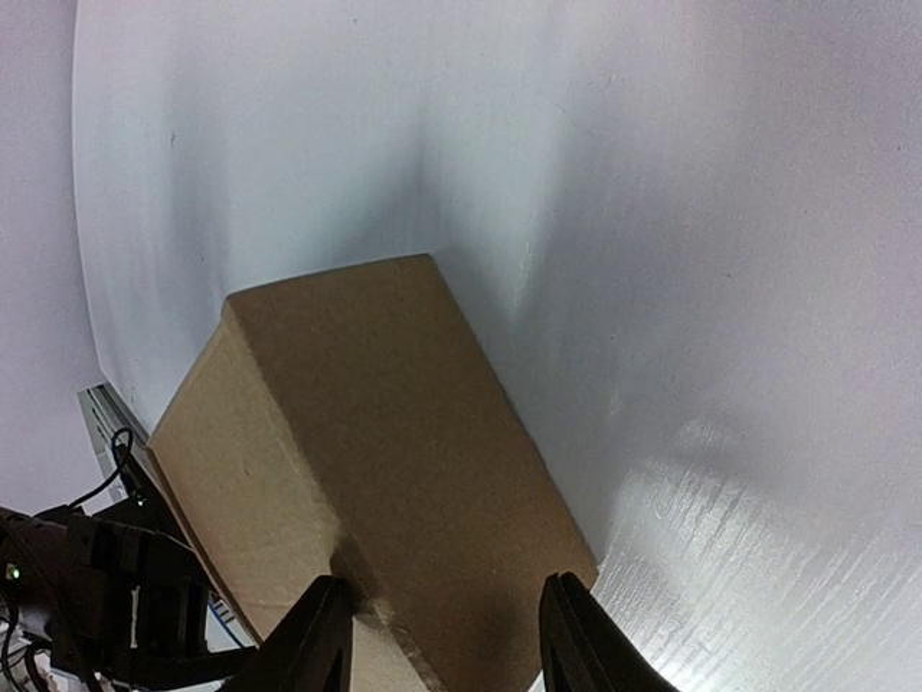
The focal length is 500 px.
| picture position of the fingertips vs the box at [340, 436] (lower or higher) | lower |
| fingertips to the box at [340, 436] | left 20 millimetres; up 33 millimetres; forward 13 millimetres |
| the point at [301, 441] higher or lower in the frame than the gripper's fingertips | higher |
